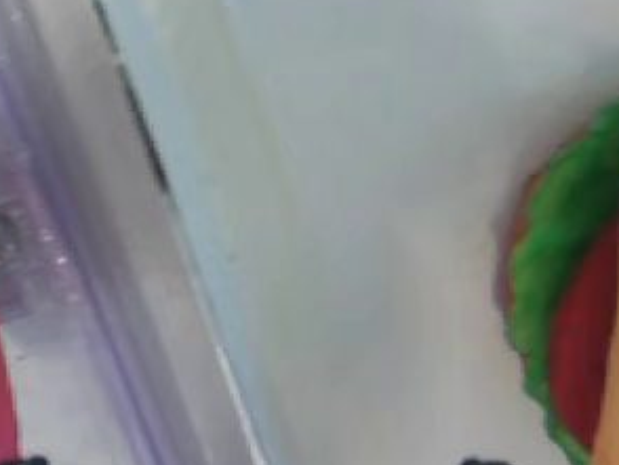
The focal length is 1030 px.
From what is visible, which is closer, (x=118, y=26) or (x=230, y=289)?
(x=118, y=26)

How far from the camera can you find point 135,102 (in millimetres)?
224

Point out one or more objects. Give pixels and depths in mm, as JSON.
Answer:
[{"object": "rack rail", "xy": [28, 297], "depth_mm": 235}]

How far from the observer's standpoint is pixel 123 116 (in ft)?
0.739

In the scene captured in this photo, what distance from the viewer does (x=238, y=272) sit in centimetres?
24.1

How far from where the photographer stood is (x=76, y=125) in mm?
225

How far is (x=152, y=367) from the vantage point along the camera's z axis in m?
0.245

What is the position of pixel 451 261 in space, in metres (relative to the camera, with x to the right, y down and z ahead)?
(0.034, 0.007, 0.253)

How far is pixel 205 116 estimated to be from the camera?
8.99 inches

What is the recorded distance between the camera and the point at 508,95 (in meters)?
0.243

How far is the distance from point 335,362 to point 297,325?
1.5 cm

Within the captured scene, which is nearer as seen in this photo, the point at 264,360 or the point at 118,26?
the point at 118,26

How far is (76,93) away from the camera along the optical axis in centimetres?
22.2

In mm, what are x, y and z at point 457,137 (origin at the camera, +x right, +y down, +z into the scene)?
(34, -22, 244)

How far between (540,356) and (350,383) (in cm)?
4.7

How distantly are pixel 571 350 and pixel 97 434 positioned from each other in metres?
0.113

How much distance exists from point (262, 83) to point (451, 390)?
0.304 ft
